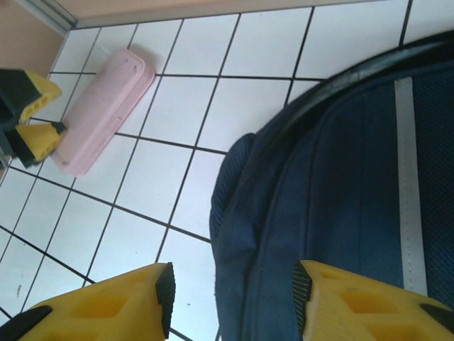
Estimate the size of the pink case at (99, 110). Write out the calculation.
Real span: about 20.2 cm
Edge pixels: (59, 167), (138, 57)
Span in the image = sqrt((138 - 59)^2 + (167 - 57)^2) = 135 px
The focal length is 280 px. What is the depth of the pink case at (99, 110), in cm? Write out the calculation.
Distance = focal length * real span / span in the image = 280 * 20.2 / 135 = 41.9 cm
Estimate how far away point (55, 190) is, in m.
0.444
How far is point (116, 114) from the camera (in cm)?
41.6
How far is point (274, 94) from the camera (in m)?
0.322
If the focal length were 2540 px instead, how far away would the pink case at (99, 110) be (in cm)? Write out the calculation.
Distance = focal length * real span / span in the image = 2540 * 20.2 / 135 = 380.1 cm
